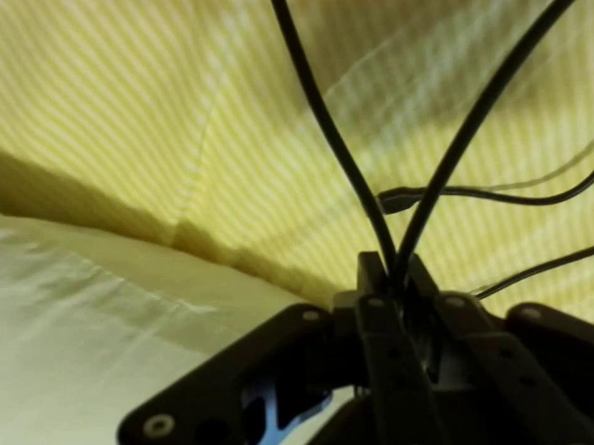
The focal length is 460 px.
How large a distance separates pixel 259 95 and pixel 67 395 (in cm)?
18.6

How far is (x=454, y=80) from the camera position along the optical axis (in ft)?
0.797

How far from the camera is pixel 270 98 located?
10.02 inches

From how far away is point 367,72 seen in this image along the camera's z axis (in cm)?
24.2

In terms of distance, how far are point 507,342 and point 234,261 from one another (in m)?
0.250

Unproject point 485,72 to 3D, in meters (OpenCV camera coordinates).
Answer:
(0.098, -0.078, 0.239)

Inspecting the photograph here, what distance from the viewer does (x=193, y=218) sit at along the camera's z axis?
30.9cm

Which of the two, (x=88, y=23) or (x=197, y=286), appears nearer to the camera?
(x=88, y=23)

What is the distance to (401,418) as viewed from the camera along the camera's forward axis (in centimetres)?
7.6

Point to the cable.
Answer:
(468,123)

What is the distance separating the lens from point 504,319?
0.409ft

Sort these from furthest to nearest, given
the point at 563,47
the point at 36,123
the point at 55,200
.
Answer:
1. the point at 55,200
2. the point at 36,123
3. the point at 563,47

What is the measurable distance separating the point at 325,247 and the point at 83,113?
17.0 centimetres

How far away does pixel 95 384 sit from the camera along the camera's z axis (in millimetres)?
240

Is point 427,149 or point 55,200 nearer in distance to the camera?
point 427,149

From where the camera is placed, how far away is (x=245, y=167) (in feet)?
0.930

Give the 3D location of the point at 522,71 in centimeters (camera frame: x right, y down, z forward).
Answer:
(11.6, -7.8, 23.7)

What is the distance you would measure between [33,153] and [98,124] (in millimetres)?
46
